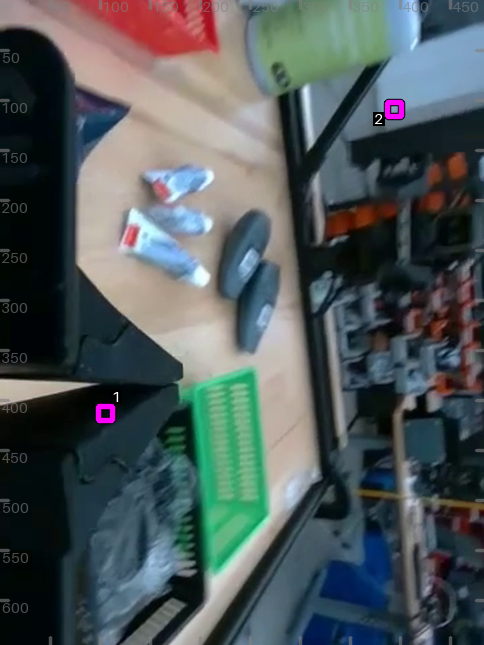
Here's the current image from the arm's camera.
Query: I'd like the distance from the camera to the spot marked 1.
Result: 0.07 m.
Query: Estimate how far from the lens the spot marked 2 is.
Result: 4.07 m.
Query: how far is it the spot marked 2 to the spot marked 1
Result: 4.69 m.
